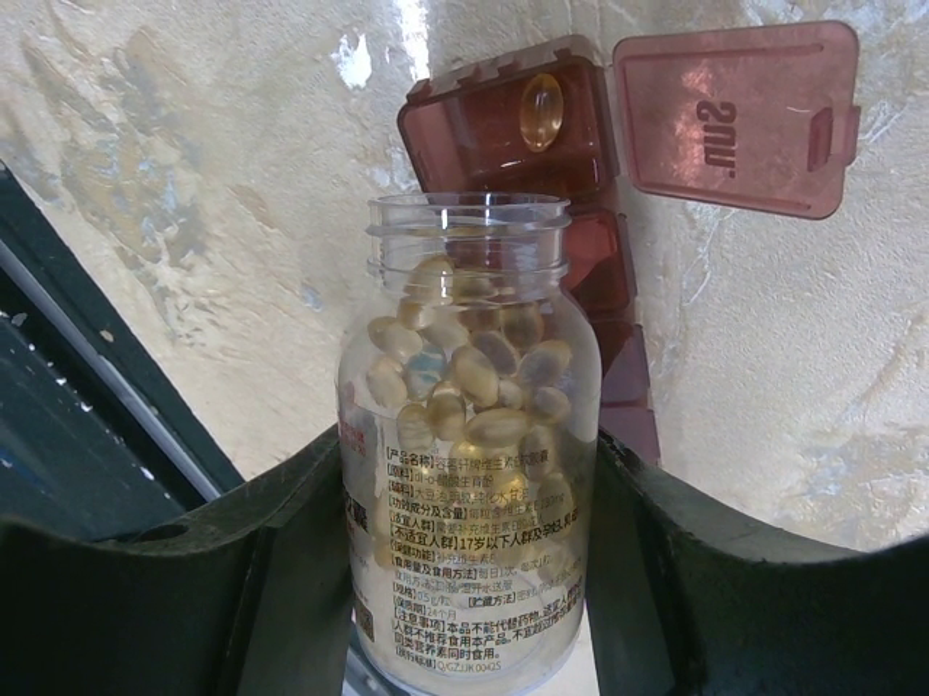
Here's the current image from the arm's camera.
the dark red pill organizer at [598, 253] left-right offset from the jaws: Right 2.7 cm
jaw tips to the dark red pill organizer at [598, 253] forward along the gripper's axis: 1.2 cm
